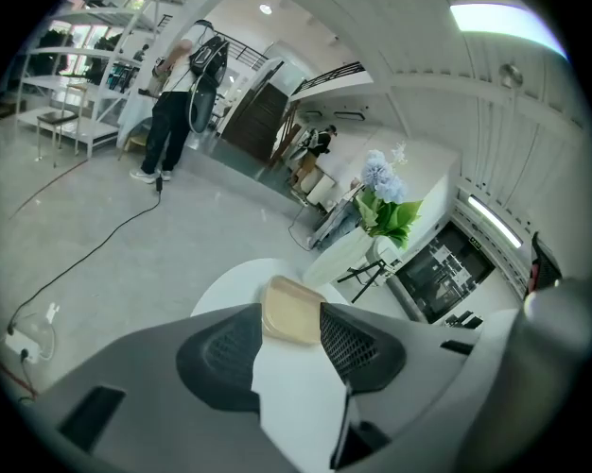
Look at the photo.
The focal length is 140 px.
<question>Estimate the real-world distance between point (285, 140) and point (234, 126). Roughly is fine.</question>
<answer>Looks like 1.5m.</answer>
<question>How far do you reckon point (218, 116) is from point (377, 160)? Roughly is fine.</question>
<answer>I'd say 4.0m.</answer>
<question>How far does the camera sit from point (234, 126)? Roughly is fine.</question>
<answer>It's roughly 3.1m from the lens.</answer>
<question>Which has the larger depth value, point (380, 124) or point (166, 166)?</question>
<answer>It's point (380, 124).</answer>
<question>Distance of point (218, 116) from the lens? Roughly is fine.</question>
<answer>It's 2.5m away.</answer>
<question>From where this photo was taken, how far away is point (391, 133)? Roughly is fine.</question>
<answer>Looks like 2.5m.</answer>
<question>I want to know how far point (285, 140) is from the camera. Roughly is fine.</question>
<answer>The camera is 3.2m from point (285, 140).</answer>
